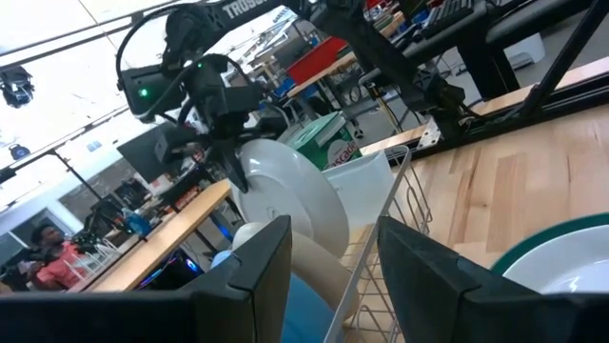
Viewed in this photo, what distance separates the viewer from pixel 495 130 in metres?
0.580

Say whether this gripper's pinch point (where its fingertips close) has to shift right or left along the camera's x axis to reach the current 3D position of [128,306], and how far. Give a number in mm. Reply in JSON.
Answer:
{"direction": "left", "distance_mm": 30}

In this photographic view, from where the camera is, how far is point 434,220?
1.641ft

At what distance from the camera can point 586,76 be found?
0.546 meters

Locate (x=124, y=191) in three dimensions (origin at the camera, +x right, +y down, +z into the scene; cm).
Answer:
(-188.6, 18.1, 315.2)

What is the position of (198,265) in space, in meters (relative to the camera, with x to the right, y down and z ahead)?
(-0.984, 0.820, 2.773)

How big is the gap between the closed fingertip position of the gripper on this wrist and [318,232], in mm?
271

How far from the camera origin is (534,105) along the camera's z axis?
525mm

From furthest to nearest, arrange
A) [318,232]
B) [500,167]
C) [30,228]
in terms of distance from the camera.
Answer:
1. [30,228]
2. [500,167]
3. [318,232]

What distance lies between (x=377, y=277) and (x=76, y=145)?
3.893 m

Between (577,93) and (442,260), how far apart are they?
64.8cm

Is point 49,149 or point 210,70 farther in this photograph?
point 49,149

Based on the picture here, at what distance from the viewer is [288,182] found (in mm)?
378

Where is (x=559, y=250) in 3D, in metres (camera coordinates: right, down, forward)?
(0.247, 0.074, 0.299)

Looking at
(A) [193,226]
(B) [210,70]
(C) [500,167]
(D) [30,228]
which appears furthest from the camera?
(D) [30,228]

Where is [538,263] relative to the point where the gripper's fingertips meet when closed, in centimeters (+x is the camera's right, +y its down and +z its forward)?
(21.9, 6.9, 19.3)

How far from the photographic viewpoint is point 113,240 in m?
2.530

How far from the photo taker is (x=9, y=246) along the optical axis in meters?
2.858

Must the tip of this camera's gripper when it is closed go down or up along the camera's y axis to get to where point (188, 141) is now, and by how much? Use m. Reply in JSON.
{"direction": "up", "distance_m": 0.062}

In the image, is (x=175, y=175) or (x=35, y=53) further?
(x=175, y=175)

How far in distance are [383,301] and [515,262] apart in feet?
0.577

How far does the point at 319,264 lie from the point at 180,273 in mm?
2466

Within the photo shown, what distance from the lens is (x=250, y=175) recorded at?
41.7cm

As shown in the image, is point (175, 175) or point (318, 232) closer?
point (318, 232)

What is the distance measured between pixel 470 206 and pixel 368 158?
0.175 meters

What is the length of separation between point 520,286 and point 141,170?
3.135 meters

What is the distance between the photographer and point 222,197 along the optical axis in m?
2.193
